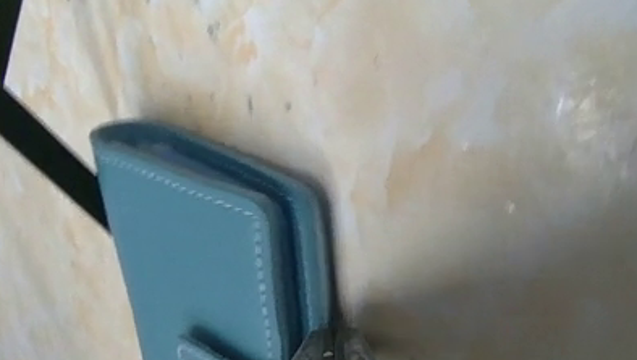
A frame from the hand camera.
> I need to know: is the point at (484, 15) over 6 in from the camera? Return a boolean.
false
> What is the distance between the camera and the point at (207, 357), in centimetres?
approximately 16.7 cm
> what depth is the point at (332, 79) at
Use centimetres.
approximately 12.9 cm
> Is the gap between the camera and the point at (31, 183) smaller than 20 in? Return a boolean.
true
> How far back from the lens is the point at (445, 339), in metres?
approximately 0.126 m
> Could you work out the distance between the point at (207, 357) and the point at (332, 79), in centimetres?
approximately 7.7 cm
